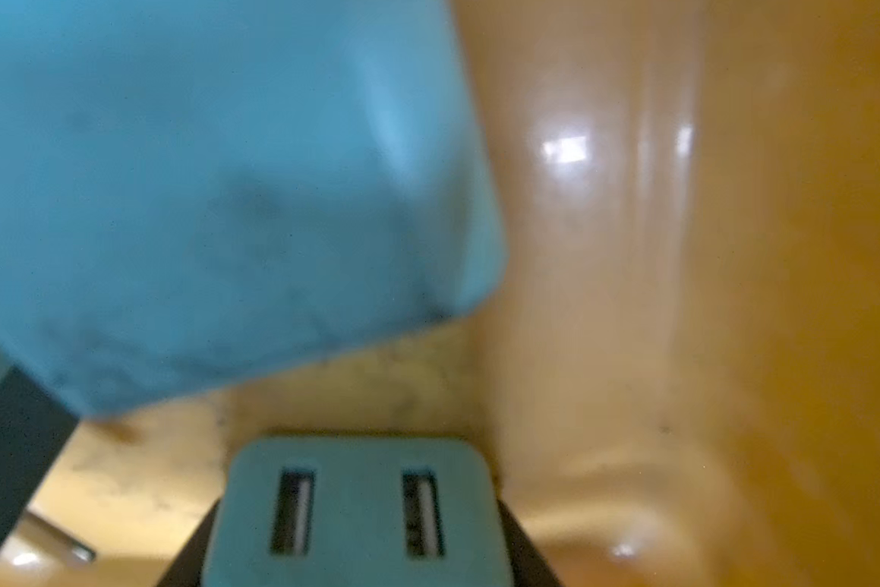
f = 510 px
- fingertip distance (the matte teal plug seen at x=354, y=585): 2.5 cm
